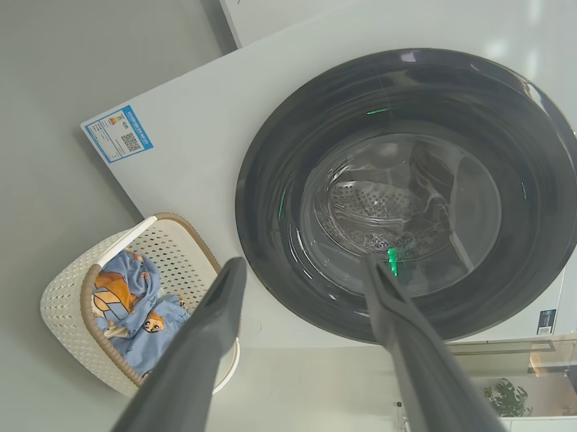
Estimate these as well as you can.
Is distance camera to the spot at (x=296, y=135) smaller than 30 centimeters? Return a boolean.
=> false
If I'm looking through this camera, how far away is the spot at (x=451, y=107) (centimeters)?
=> About 34.5 centimeters from the camera.
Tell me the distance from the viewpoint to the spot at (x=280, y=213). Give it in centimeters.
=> Estimated at 47.2 centimeters.
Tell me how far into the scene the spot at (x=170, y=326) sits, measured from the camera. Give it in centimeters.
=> The spot at (x=170, y=326) sits about 52.5 centimeters away.
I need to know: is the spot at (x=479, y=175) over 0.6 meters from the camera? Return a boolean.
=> false
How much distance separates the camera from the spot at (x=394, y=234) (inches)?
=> Roughly 20.9 inches.
